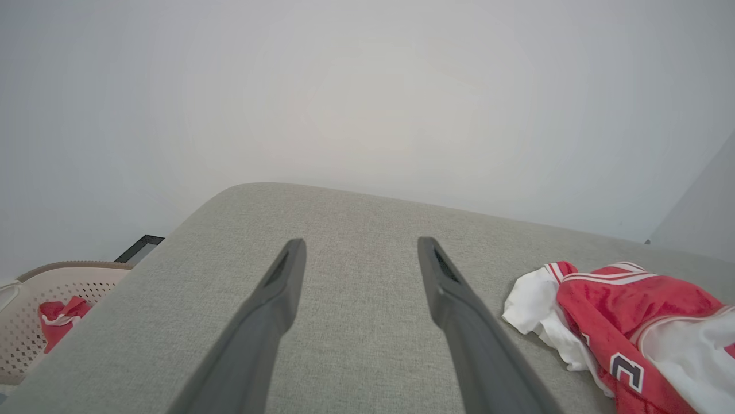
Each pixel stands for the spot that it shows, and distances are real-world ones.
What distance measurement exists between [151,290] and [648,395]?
17.71 inches

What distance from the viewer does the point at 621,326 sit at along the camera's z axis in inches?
8.89

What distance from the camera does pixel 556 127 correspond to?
56.6 cm

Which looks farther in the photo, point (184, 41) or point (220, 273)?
point (184, 41)

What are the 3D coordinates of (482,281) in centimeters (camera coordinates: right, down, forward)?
(13.3, 9.4, 32.1)

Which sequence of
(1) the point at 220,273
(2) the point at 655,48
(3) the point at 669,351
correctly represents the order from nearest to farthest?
1. (3) the point at 669,351
2. (1) the point at 220,273
3. (2) the point at 655,48

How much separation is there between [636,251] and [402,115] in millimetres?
448

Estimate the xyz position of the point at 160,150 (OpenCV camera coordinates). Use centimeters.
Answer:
(-47.9, -11.4, 64.4)

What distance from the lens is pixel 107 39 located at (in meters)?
0.510

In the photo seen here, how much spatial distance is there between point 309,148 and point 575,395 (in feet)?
1.855

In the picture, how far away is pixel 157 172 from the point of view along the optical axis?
26.54 inches

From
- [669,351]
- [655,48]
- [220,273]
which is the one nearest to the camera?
[669,351]

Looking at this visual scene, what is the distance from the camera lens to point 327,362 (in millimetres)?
236

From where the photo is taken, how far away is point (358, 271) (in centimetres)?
31.9

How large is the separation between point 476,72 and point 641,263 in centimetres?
40.2

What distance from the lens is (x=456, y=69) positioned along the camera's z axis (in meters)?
0.520

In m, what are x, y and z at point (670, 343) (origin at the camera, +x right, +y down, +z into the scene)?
(0.236, 0.111, 0.202)

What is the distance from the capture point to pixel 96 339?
23.7 centimetres

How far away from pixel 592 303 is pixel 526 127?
420 mm

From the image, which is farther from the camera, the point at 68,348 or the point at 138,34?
the point at 138,34

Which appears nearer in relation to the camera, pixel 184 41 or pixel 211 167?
pixel 184 41

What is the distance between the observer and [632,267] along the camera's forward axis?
11.23 inches

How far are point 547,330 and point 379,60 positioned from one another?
48.4 centimetres
